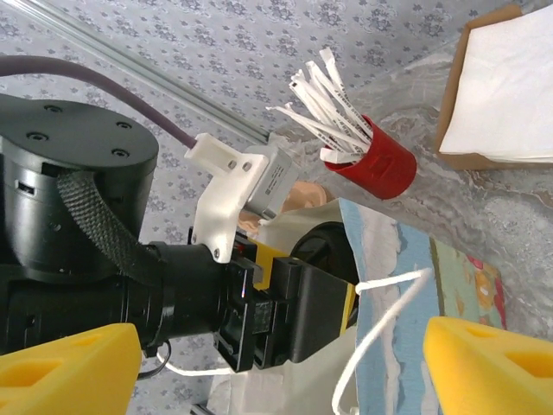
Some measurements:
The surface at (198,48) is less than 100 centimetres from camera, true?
Yes.
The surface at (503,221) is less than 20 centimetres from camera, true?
No.
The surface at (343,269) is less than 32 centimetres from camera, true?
Yes.
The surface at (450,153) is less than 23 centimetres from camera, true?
No.
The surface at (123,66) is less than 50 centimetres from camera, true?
No.
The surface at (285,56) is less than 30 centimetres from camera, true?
No.
